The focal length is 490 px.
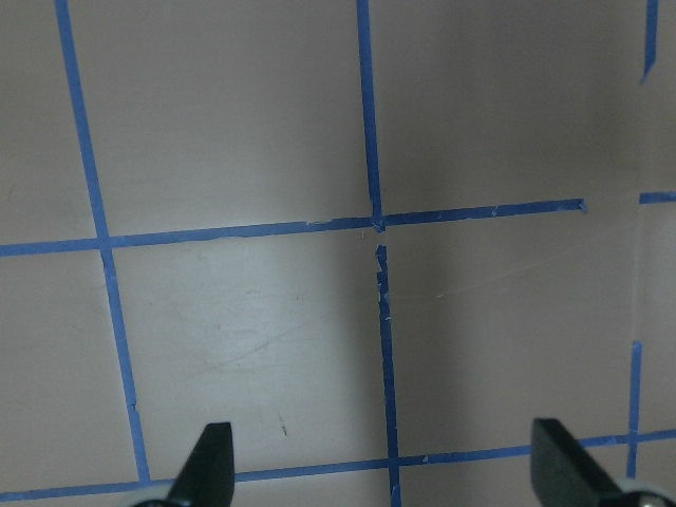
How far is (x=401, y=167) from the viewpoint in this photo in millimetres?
426

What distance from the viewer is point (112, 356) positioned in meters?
0.447

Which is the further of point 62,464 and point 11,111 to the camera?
point 62,464

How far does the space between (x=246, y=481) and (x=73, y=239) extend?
10.96 inches

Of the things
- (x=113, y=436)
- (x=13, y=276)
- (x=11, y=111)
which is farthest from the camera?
(x=113, y=436)

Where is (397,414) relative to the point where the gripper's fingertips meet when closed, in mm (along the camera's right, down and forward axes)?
(42, 96, 311)

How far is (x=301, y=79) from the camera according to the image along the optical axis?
408 mm

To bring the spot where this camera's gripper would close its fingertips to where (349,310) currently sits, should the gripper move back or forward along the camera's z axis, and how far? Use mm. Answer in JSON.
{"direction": "forward", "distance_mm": 289}

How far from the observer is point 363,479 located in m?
0.483

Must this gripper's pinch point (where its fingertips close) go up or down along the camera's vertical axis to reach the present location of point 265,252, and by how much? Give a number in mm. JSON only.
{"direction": "up", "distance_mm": 60}

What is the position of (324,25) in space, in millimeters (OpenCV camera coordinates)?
(-13, -188, 400)

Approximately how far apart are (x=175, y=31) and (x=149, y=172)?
0.117m

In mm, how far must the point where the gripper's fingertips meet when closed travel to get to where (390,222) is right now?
290

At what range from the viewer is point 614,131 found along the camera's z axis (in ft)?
1.403

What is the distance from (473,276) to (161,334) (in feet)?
0.950

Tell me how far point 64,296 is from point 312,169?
9.70 inches

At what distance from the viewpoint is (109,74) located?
0.400 meters

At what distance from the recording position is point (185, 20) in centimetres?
39.5

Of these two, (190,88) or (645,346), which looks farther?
(645,346)

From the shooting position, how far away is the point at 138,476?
18.57 inches

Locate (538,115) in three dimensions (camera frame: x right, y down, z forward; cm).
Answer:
(17.0, -12.1, 42.2)

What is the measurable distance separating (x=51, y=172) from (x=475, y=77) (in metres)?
0.367

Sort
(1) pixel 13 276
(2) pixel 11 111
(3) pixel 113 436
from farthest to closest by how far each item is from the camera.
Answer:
(3) pixel 113 436, (1) pixel 13 276, (2) pixel 11 111

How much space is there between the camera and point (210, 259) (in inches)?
17.08

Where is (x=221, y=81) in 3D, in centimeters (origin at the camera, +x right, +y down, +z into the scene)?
(-9.9, -14.4, 40.5)

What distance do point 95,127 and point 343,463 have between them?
379 millimetres

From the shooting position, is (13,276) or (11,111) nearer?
(11,111)
